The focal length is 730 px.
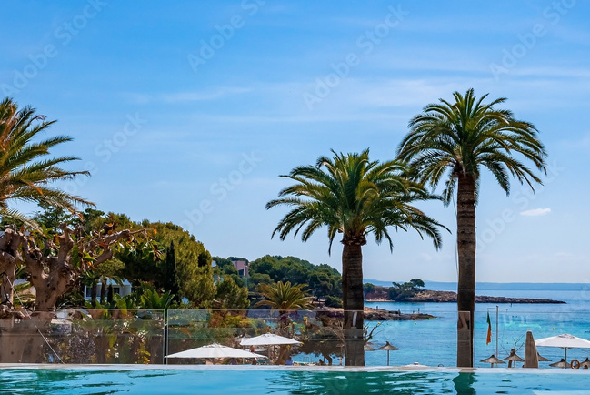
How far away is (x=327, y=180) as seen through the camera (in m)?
26.1

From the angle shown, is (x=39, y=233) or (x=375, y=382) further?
(x=39, y=233)

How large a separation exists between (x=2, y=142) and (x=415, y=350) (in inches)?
639

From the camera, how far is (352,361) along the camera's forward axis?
17870 mm

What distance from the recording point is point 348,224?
25.4 meters

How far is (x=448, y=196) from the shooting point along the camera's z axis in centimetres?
2461

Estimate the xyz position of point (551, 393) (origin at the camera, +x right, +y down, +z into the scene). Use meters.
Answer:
(5.37, 4.10, 15.19)

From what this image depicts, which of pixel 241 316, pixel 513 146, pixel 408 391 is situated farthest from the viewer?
pixel 513 146

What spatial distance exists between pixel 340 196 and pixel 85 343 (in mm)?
11194

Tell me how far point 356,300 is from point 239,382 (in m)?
10.2

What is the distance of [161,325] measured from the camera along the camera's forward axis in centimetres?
1775

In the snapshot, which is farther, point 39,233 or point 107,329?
point 39,233

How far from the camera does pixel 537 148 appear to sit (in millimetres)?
23096

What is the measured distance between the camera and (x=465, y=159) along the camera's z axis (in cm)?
2307

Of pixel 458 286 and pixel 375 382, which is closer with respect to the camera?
pixel 375 382

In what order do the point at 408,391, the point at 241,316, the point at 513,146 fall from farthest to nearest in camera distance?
the point at 513,146 > the point at 241,316 > the point at 408,391

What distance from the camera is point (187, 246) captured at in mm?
58356

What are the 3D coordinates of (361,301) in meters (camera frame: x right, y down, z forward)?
(2.36, 3.69, 25.75)

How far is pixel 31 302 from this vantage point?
1169 inches

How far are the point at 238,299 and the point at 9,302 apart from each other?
40.4 meters

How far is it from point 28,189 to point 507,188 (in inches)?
647

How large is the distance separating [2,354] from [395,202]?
14.0 meters

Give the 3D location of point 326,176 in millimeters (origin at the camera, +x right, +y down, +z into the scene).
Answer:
(1150, -770, 26228)
